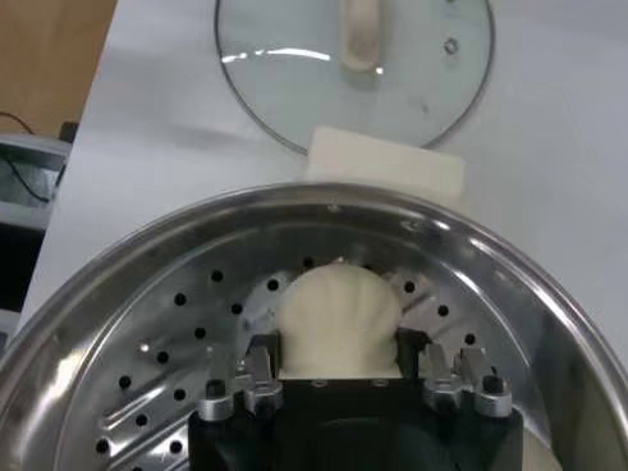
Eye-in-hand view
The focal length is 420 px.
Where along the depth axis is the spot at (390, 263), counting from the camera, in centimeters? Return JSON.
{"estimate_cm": 25.2}
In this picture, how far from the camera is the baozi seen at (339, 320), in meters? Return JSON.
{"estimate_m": 0.221}
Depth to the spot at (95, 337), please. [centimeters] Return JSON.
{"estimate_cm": 22.8}
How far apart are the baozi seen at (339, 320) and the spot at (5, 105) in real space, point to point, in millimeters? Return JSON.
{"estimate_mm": 1334}
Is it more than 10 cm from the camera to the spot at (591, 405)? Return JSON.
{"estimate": true}
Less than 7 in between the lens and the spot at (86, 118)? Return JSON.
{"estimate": false}
